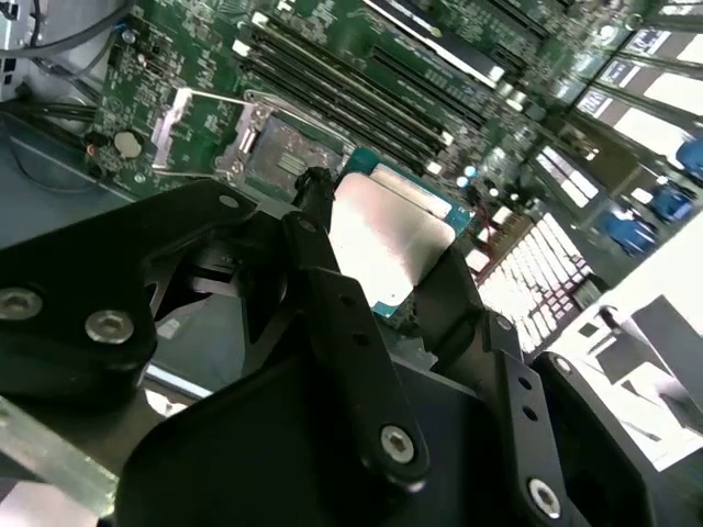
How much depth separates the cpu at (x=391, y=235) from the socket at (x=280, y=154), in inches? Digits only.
6.7
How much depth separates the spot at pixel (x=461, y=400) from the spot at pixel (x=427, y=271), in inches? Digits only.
2.7
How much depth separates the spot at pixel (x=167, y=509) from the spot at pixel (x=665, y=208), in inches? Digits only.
5.9
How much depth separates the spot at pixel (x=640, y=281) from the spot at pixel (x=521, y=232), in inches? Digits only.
4.8
